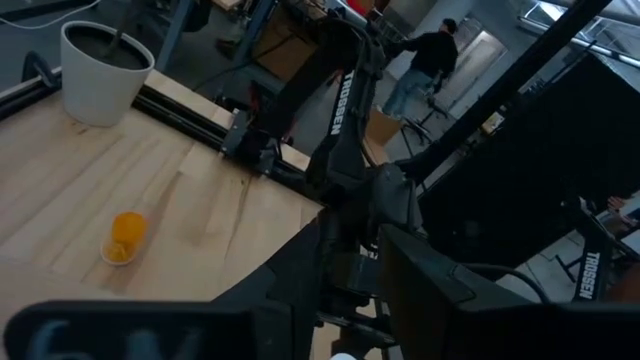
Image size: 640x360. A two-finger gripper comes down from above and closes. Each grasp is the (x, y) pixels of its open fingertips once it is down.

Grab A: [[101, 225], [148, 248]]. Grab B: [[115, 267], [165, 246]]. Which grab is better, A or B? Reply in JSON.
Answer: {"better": "A", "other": "misses"}

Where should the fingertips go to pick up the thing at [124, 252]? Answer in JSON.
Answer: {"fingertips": [[100, 229], [148, 243]]}

